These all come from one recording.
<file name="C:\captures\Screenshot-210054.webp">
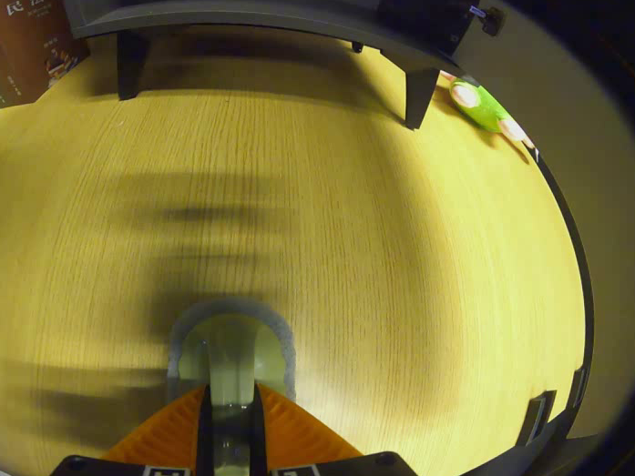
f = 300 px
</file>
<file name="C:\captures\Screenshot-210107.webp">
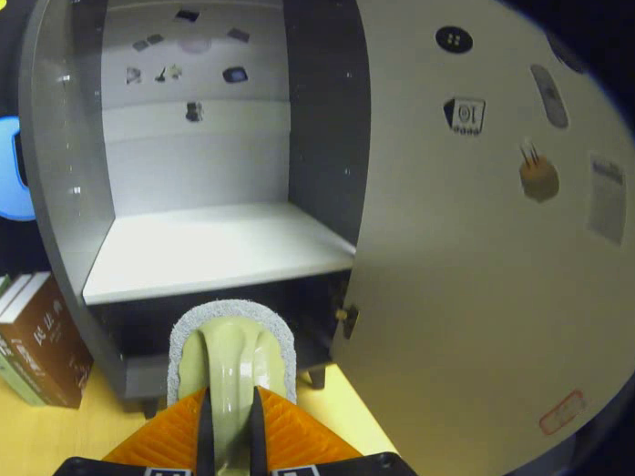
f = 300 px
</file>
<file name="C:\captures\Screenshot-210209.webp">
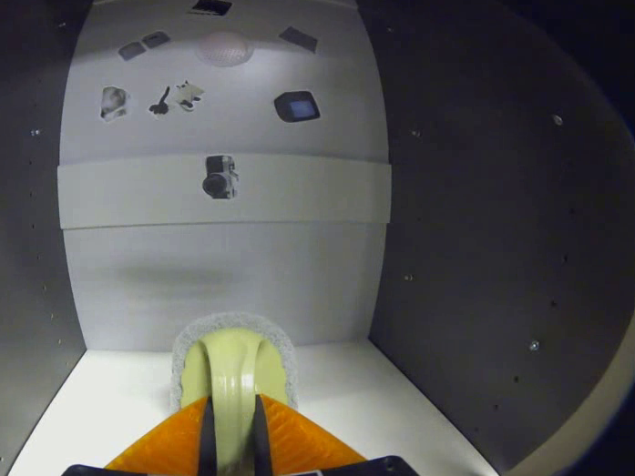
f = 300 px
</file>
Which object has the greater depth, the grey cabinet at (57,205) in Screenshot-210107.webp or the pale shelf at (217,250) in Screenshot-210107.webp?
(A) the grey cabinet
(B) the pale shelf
(B)
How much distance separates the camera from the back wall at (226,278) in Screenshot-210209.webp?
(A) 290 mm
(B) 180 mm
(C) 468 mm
(A)
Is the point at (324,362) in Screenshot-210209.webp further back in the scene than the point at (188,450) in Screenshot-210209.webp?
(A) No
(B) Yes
(B)
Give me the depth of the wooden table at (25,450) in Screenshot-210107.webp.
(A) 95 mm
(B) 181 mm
(B)
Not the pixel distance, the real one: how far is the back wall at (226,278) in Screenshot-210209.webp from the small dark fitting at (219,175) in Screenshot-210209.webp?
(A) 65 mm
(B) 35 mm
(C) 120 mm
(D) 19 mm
(C)
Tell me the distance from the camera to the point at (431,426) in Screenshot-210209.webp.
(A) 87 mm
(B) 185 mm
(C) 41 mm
(B)
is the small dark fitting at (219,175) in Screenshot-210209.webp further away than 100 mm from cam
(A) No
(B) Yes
(B)
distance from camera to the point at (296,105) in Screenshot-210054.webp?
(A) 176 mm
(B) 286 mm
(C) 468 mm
(B)
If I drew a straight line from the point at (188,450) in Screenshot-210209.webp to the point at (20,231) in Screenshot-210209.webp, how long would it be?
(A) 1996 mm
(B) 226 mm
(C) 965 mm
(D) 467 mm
(B)
